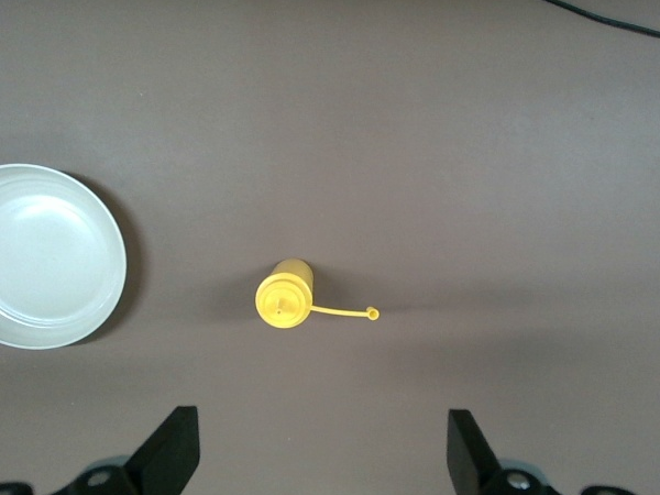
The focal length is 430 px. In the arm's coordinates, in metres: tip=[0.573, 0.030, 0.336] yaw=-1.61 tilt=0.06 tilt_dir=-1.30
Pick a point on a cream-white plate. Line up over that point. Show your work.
Cream-white plate: at (62, 245)
Going straight down, the gripper lands at: (326, 287)
Error right in the image ≈ -0.291 m
Error up in the image ≈ 0.056 m
Image right, in the arm's axes = (cos(yaw), sin(yaw)) = (cos(-1.61), sin(-1.61)) = (-0.039, -0.999)
Image up, in the arm's axes = (-sin(yaw), cos(yaw)) = (0.999, -0.039)
Move = error right × image right + error up × image up = -0.291 × (-0.039, -0.999) + 0.056 × (0.999, -0.039) = (0.067, 0.289) m
Target = tip + move = (0.573, 0.030) + (0.067, 0.289) = (0.640, 0.319) m
Length of the move = √(0.067² + 0.289²) = 0.297 m
Lined up before the move (within 0.02 m)? 0.297 ≥ 0.02, so no
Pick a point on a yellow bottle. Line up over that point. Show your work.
Yellow bottle: at (284, 294)
Going straight down, the gripper lands at: (326, 287)
Error right in the image ≈ -0.034 m
Error up in the image ≈ 0.018 m
Image right, in the arm's axes = (cos(yaw), sin(yaw)) = (cos(-1.61), sin(-1.61)) = (-0.039, -0.999)
Image up, in the arm's axes = (-sin(yaw), cos(yaw)) = (0.999, -0.039)
Move = error right × image right + error up × image up = -0.034 × (-0.039, -0.999) + 0.018 × (0.999, -0.039) = (0.019, 0.033) m
Target = tip + move = (0.573, 0.030) + (0.019, 0.033) = (0.592, 0.063) m
Length of the move = √(0.019² + 0.033²) = 0.038 m
Lined up before the move (within 0.02 m)? 0.038 ≥ 0.02, so no
